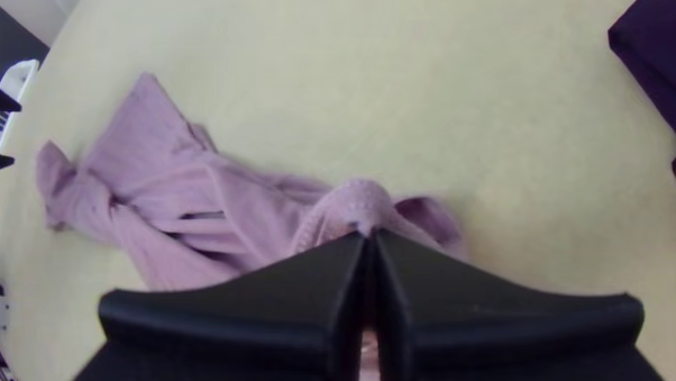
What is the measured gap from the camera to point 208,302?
49 mm

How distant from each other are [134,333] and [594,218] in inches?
9.84

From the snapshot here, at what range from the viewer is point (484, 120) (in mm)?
255

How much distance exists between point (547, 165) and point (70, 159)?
1.839 ft

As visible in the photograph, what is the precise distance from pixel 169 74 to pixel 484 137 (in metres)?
0.35

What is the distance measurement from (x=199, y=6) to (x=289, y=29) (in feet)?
0.57

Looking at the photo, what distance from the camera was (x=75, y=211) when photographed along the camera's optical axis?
1.189 feet

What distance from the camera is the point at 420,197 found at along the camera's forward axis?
0.24 meters

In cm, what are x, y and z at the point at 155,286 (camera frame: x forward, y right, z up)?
(29.5, -15.5, -8.4)

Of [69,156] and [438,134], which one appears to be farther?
[69,156]

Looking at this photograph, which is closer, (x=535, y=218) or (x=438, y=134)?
(x=535, y=218)

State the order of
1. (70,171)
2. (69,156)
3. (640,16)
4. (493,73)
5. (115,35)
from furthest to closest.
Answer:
(115,35)
(69,156)
(70,171)
(493,73)
(640,16)

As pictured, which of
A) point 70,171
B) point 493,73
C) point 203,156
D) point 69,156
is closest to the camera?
point 493,73

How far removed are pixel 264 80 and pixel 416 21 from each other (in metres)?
0.15

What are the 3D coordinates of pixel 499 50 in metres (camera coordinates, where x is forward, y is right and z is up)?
(0.266, 0.124, 0.107)

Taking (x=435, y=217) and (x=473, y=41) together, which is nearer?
(x=435, y=217)

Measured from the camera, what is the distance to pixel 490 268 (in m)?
0.23

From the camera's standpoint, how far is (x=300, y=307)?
0.05 meters

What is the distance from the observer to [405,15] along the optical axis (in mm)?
308

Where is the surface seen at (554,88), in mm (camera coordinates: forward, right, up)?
(241, 156, 71)

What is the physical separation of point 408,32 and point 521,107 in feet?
0.39

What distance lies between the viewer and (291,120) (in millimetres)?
316

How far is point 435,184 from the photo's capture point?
256 millimetres
